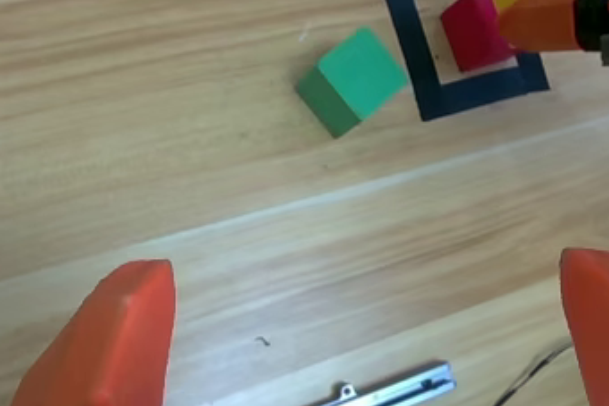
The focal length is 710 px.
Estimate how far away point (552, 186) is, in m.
0.464
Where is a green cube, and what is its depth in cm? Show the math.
Pixel: (357, 76)
Edge pixels: (315, 111), (387, 53)
Span in pixels = sqrt((387 - 315)^2 + (111 - 53)^2) = 92 px
True span ≈ 5.2 cm
Depth = focal length * true span / span in pixels = 710 * 5.2 / 92 = 40.1 cm
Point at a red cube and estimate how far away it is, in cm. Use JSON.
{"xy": [477, 40], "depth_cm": 42.5}
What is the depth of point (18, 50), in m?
0.364
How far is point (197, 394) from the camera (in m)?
0.375
